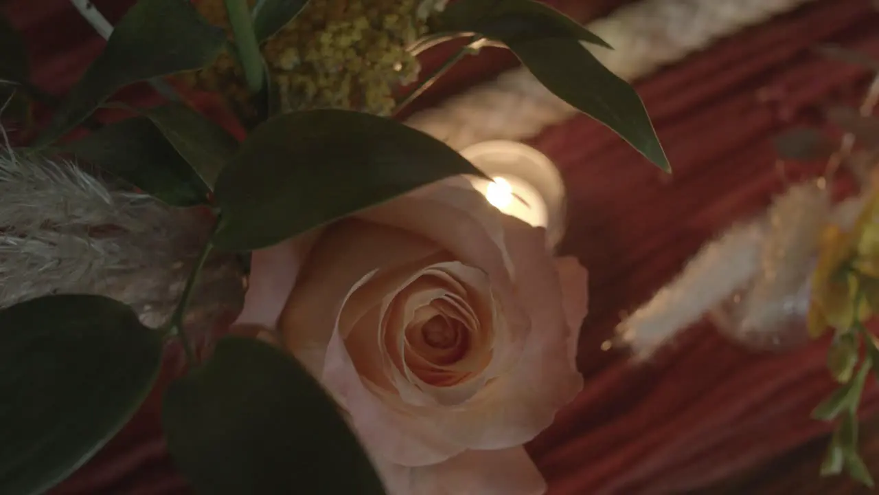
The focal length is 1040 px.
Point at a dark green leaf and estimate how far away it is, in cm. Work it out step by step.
Pixel: (323, 174)
Opposite edges: (217, 203), (444, 144)
Apparent size = sqrt((444 - 217)^2 + (203 - 144)^2) = 235 px
Physical size: about 4.5 cm
Distance from the camera = focal length * physical size / apparent size = 1040 * 4.5 / 235 = 19.9 cm
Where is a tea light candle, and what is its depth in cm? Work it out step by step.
Pixel: (520, 184)
Opposite edges: (476, 144), (564, 224)
Apparent size = sqrt((564 - 476)^2 + (224 - 144)^2) = 119 px
Physical size: about 4.3 cm
Distance from the camera = focal length * physical size / apparent size = 1040 * 4.3 / 119 = 37.6 cm
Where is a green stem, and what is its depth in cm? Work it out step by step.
Pixel: (187, 298)
Opposite edges: (187, 359), (217, 218)
Apparent size = sqrt((217 - 187)^2 + (359 - 218)^2) = 144 px
Physical size: about 3.0 cm
Distance from the camera = focal length * physical size / apparent size = 1040 * 3.0 / 144 = 21.7 cm
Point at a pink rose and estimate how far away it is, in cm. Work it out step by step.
Pixel: (430, 334)
Opposite edges: (301, 236), (546, 423)
Apparent size = sqrt((546 - 301)^2 + (423 - 236)^2) = 308 px
Physical size: about 6.7 cm
Distance from the camera = focal length * physical size / apparent size = 1040 * 6.7 / 308 = 22.6 cm
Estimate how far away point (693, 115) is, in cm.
41.4
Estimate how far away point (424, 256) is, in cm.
22.1
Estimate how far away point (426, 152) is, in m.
0.202
